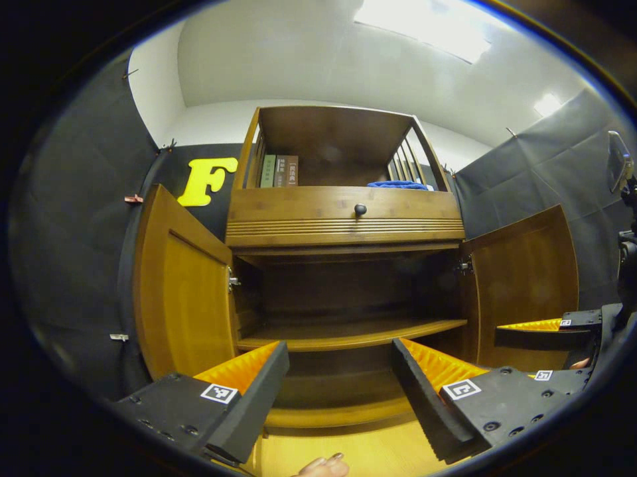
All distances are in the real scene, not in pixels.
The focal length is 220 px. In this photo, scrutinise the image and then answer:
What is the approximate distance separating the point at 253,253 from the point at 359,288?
1.539ft

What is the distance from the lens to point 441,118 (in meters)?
1.742

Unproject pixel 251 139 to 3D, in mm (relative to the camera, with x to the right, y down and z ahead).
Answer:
(-209, -342, 562)

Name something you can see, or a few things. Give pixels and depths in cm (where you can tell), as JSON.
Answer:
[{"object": "shoe cabinet", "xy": [344, 218], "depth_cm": 44.6}, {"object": "blue cloth", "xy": [399, 185]}]

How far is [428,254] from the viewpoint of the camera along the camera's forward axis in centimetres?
60.3

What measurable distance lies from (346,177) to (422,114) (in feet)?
5.860

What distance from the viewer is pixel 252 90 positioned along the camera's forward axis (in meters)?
1.564

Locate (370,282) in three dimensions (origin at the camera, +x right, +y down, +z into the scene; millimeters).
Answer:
(193, 188, 760)

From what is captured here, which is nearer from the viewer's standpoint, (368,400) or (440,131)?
(368,400)

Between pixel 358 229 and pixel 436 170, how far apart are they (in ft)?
1.237

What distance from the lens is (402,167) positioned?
0.825 meters

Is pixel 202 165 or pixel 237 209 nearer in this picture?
pixel 237 209

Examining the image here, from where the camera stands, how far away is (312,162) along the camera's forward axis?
3.059ft

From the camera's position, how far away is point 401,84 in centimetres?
139.1

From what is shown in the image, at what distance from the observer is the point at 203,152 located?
96.9 centimetres

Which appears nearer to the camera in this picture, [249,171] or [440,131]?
[249,171]

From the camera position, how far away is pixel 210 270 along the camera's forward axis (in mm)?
281

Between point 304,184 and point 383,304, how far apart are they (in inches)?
25.39
